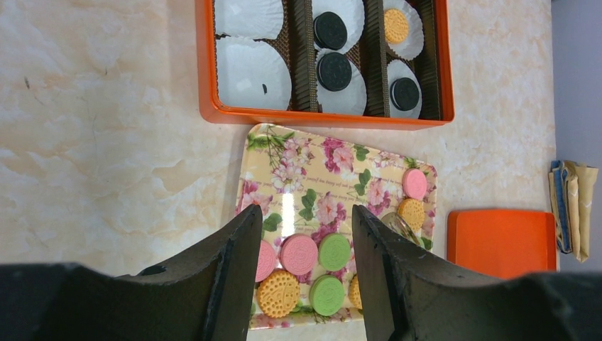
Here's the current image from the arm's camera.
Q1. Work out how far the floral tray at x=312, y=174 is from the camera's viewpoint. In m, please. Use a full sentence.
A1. The camera depth at the floral tray at x=312, y=174 is 0.365 meters.

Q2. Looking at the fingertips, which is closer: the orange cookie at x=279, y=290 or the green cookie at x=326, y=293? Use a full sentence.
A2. The fingertips lie closer to one of the orange cookie at x=279, y=290 and the green cookie at x=326, y=293: the orange cookie.

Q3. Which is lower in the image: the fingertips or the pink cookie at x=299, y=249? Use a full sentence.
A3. The pink cookie at x=299, y=249 is lower in the image.

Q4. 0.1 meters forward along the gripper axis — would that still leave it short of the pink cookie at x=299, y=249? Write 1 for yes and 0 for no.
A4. 0

